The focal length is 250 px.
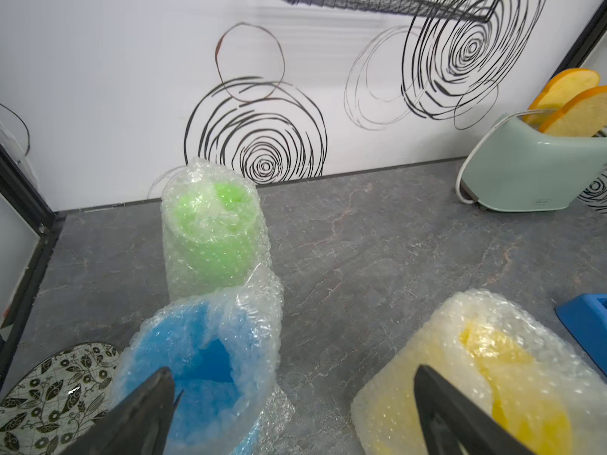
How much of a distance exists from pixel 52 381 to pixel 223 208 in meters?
0.237

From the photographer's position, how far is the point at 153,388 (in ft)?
0.258

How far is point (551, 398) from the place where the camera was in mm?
154

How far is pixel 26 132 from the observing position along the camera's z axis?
1.229 ft

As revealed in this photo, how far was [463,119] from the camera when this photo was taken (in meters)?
0.681

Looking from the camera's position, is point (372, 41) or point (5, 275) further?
point (372, 41)

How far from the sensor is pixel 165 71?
0.391m

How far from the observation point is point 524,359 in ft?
0.577

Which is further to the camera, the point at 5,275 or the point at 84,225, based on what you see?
the point at 84,225

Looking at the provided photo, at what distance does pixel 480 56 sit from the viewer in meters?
0.587

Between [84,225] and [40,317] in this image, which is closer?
[40,317]

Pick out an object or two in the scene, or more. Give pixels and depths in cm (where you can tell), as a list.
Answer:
- blue glass (192, 366)
- yellow glass (499, 378)
- patterned plate (49, 393): 23.9 cm

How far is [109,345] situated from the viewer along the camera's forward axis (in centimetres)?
26.1

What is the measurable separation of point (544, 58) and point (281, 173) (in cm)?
69.3

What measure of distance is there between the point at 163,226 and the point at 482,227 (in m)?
0.581

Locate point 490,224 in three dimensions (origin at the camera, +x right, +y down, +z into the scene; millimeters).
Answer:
(388, -6, 546)

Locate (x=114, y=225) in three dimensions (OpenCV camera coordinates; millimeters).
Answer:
(-332, -4, 433)

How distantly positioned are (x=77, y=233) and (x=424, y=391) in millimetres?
538
